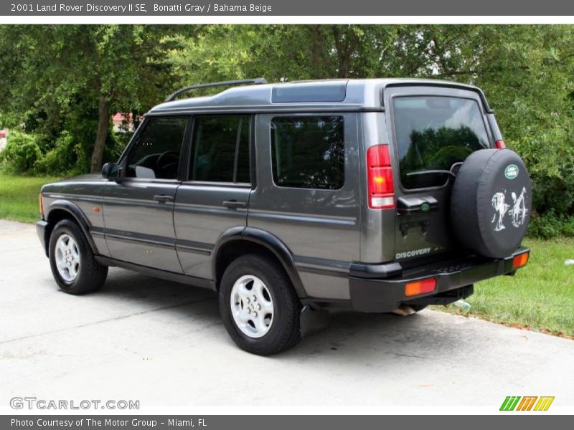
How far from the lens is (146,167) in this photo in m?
5.96

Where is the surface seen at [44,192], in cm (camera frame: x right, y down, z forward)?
(-265, -25, 706)

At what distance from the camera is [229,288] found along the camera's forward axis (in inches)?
200

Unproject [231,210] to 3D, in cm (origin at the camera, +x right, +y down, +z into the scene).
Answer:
(-43, -4, 503)

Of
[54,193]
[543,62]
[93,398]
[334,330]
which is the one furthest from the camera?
[543,62]

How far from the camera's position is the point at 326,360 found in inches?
191

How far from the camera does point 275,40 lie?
1062 centimetres

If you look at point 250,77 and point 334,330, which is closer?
point 334,330

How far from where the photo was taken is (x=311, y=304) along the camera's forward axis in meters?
4.63

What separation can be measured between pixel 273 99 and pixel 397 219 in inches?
53.5

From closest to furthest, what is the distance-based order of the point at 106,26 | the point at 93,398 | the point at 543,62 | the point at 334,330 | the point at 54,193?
the point at 93,398 < the point at 334,330 < the point at 54,193 < the point at 543,62 < the point at 106,26

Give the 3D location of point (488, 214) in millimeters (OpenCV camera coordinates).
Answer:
(1398, -2, 4473)

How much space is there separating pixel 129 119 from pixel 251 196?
20.8 metres

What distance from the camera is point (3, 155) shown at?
30.5 metres

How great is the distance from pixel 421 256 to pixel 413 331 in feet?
4.02

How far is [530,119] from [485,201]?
245 inches

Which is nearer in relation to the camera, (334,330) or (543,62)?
(334,330)

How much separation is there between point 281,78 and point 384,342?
22.7 feet

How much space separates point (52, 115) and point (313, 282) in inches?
702

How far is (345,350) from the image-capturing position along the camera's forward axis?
508 centimetres

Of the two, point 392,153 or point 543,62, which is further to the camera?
point 543,62

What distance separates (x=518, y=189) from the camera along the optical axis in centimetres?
474

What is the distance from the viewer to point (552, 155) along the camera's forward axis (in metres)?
10.1
